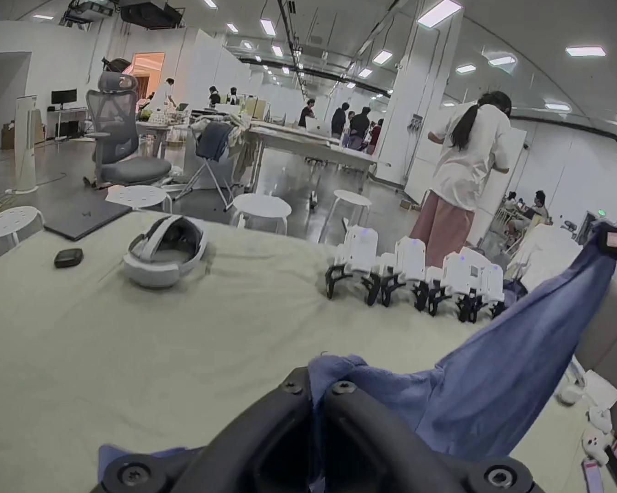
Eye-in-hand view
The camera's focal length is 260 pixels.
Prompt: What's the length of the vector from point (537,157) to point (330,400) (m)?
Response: 9.08 m

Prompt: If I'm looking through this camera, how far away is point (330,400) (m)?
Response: 0.08 m

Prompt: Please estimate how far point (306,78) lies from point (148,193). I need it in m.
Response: 7.12 m

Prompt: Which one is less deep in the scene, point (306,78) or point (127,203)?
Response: Point (127,203)

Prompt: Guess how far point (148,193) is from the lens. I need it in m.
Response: 1.12 m

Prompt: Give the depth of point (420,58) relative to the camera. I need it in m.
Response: 4.54 m

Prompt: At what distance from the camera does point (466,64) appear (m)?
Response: 5.03 m

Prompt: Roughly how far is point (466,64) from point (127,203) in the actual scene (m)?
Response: 8.01 m

